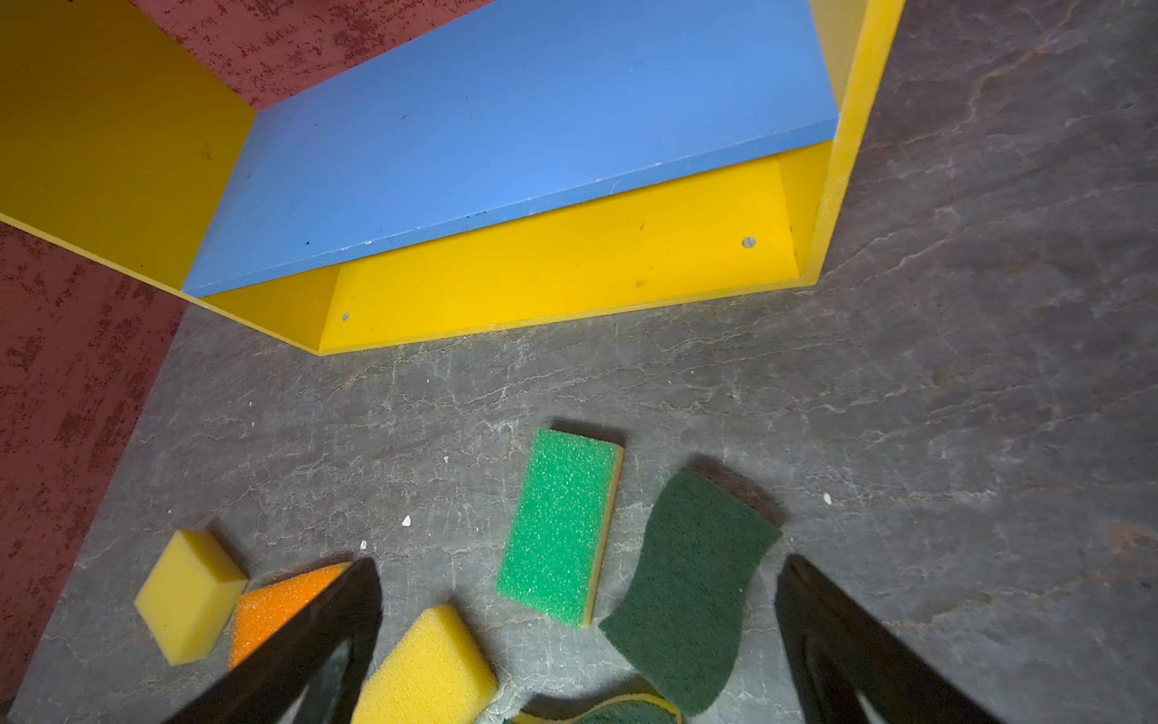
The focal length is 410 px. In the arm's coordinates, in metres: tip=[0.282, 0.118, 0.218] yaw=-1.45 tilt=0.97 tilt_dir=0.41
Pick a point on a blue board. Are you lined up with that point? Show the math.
Blue board: pixel (549, 104)
Spot straight below the gripper: (682, 566)
Error right in the picture: about -0.033 m
Error up in the picture: about 0.246 m
Picture right, in the arm's axes = (cos(yaw), sin(yaw)) = (cos(-1.45), sin(-1.45)) = (0.121, -0.993)
Picture up, in the arm's axes = (-sin(yaw), cos(yaw)) = (0.993, 0.121)
Move = error right * picture right + error up * picture up = -0.033 * (0.121, -0.993) + 0.246 * (0.993, 0.121) = (0.240, 0.063) m
Target = tip + move = (0.282, 0.118) + (0.240, 0.063) = (0.522, 0.181) m
Distance to move = sqrt(0.240^2 + 0.063^2) = 0.248 m
Lined up (within 0.02 m)? 0.248 >= 0.02, so no
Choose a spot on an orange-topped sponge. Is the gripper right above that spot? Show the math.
Orange-topped sponge: pixel (267, 607)
Spot straight below the gripper: (682, 566)
Error right in the picture: about -0.358 m
Error up in the picture: about -0.029 m
Picture right, in the arm's axes = (cos(yaw), sin(yaw)) = (cos(-1.45), sin(-1.45)) = (0.121, -0.993)
Picture up, in the arm's axes = (-sin(yaw), cos(yaw)) = (0.993, 0.121)
Move = error right * picture right + error up * picture up = -0.358 * (0.121, -0.993) + (-0.029) * (0.993, 0.121) = (-0.072, 0.352) m
Target = tip + move = (0.282, 0.118) + (-0.072, 0.352) = (0.210, 0.470) m
Distance to move = sqrt((-0.072)^2 + 0.352^2) = 0.359 m
Lined up (within 0.02 m)? 0.359 >= 0.02, so no
